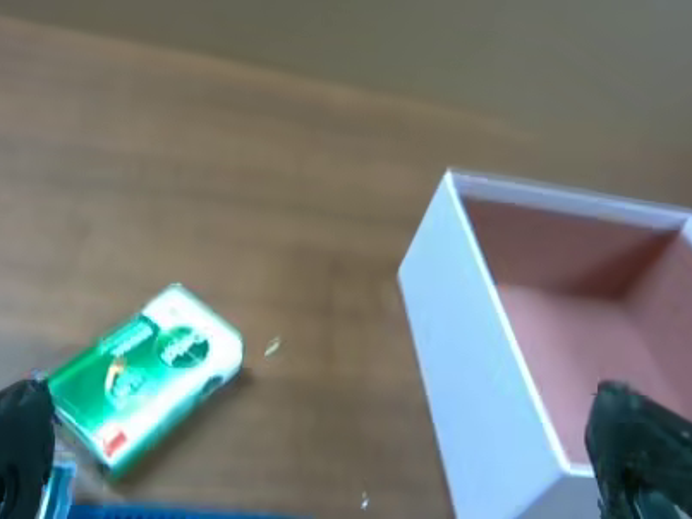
Operator: What's the green soap packet located at x=129, y=387's width?
Robot: The green soap packet located at x=129, y=387: about 55 mm.
Operator: How far does the camera sit from the green soap packet located at x=129, y=387?
Robot: Somewhere near 259 mm.
Operator: Guess the length of the green soap packet located at x=129, y=387.
Robot: 90 mm end to end.
